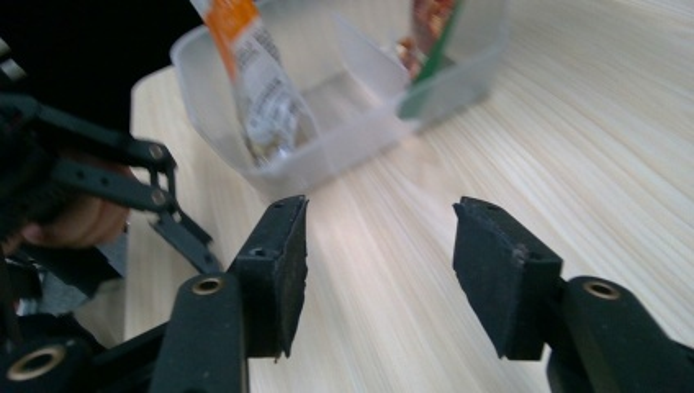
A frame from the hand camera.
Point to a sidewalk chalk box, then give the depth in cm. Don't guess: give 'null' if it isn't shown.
null
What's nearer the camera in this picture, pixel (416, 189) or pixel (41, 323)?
pixel (416, 189)
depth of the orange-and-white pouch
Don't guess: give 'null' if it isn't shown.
approximately 25.6 centimetres
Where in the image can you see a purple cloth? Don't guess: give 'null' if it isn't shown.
null
